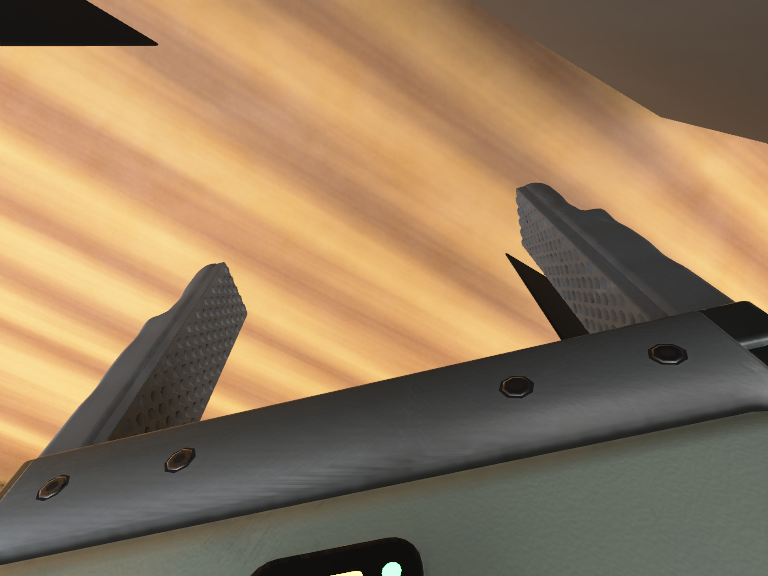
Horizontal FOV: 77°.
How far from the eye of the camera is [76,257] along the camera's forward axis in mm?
266

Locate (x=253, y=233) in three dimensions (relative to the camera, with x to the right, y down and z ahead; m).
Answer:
(-0.071, -0.030, 0.263)

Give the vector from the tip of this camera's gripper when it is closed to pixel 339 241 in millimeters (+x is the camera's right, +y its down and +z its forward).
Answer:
(-21, -13, 81)

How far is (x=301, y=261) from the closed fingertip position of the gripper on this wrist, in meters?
0.10

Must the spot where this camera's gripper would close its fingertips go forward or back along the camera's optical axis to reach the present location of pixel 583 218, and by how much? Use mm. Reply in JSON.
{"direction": "back", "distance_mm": 50}

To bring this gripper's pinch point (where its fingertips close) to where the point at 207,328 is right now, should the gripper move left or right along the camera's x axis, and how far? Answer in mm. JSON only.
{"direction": "left", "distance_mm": 54}

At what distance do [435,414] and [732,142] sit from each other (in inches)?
10.44

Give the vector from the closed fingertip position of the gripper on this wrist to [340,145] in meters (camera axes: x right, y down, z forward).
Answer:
(-0.018, -0.058, 0.058)

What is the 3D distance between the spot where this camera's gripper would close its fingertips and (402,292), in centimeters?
9.8

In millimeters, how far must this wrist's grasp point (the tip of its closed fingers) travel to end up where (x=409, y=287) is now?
97

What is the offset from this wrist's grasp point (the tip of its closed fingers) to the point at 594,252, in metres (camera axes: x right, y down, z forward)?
(0.055, 0.004, -0.066)

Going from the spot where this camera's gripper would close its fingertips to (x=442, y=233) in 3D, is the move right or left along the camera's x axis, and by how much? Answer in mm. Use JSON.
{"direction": "right", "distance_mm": 36}

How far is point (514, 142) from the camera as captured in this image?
0.804 ft

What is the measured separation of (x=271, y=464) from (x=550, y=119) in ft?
0.74

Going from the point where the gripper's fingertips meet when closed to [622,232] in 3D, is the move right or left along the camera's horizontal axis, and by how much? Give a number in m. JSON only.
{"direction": "right", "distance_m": 0.064}

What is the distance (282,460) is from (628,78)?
0.579 feet

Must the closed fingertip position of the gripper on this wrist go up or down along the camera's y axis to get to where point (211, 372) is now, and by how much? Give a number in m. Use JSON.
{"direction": "down", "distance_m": 0.039}

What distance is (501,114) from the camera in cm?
23.9

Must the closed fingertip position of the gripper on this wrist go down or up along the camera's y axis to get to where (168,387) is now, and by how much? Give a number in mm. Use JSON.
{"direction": "down", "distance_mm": 39}

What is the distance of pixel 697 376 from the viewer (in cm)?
6.1
